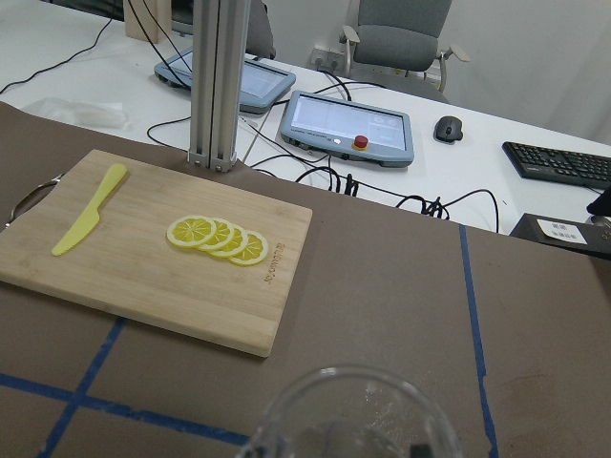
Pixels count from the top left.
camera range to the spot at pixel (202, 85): 0.582m
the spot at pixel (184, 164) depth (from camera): 0.659m
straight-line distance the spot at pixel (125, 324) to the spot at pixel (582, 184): 1.072m
